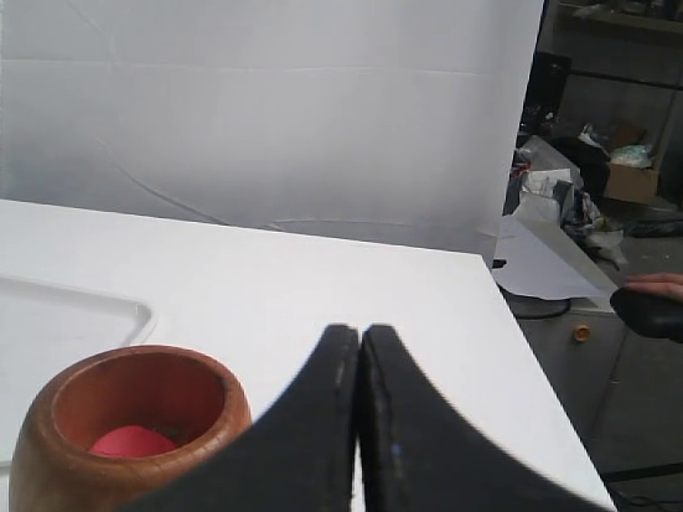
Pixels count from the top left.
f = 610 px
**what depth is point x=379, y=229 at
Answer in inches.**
33.1 inches

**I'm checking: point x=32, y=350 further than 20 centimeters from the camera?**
yep

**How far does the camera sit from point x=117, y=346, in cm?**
48.1 centimeters

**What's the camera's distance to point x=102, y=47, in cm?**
73.3 centimeters

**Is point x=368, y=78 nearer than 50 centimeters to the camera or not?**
nope

